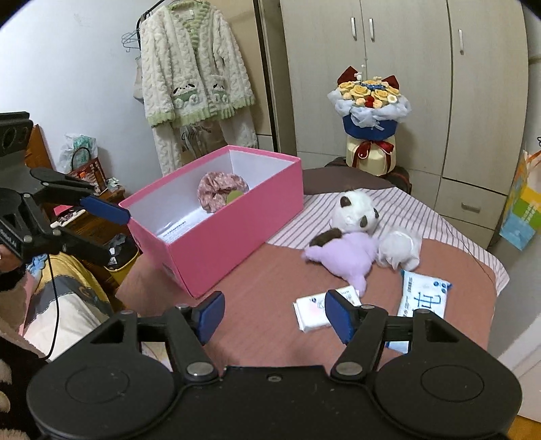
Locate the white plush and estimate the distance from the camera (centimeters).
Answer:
[399,249], 33.3 centimeters

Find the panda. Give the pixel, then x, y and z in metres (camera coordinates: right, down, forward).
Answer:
(355, 212), at (0.129, -0.044, 0.385)

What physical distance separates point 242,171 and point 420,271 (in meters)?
0.429

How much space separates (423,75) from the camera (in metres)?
0.682

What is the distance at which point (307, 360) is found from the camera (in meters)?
0.270

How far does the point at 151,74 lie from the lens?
0.816 meters

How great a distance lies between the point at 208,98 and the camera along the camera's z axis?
103.5 cm

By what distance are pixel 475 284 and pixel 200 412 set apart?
0.439 m

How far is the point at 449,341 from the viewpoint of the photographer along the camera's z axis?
0.064m

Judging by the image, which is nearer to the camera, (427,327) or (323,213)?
(427,327)

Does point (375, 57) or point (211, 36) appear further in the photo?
point (211, 36)

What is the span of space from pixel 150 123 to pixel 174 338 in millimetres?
1135

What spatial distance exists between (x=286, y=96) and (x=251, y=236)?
3.764 feet

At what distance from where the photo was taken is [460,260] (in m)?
0.352

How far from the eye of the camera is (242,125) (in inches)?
51.56

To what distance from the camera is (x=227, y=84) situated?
1089 mm

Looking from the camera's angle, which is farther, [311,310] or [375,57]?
[375,57]

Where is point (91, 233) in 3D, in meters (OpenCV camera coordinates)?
(-0.946, -0.035, 1.065)

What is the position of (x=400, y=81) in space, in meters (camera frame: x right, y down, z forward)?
(0.492, -0.616, 0.748)
